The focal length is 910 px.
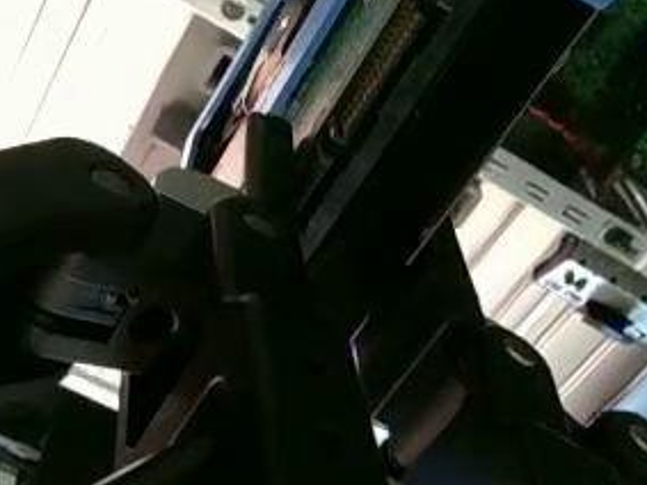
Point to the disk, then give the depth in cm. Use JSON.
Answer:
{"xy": [421, 10], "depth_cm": 13.4}

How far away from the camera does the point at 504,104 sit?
13.2cm

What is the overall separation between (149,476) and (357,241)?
67 mm

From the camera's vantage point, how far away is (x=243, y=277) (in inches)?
4.18

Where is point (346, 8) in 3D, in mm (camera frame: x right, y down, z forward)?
(4, -42, 165)

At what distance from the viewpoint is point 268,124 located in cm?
14.8

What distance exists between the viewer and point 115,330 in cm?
11.3

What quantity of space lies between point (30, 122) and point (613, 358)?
43.3 centimetres

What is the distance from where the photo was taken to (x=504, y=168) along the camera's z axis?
39.9 cm

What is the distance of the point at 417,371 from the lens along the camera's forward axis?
13.2 cm

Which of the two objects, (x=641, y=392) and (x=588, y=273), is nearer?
(x=588, y=273)

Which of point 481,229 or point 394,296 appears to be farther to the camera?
point 481,229

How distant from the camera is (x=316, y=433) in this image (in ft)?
0.276

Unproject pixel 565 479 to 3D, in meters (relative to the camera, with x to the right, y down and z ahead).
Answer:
(0.026, 0.026, 0.098)

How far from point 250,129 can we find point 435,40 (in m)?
0.034

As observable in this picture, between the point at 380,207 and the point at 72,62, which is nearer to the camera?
the point at 380,207

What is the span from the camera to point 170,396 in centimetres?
10.9

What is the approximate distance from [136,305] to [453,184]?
5.2 cm
